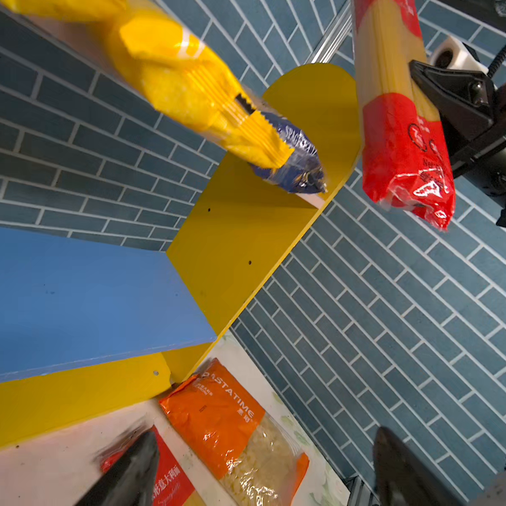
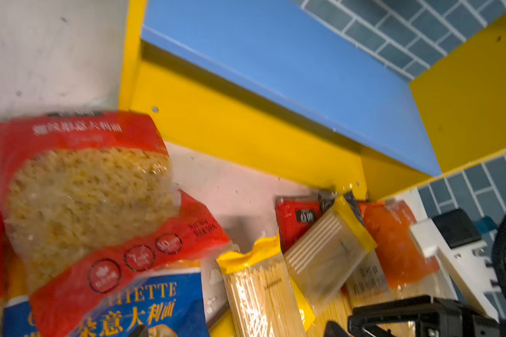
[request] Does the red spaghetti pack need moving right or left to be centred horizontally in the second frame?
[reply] right
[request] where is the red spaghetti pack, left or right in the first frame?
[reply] right
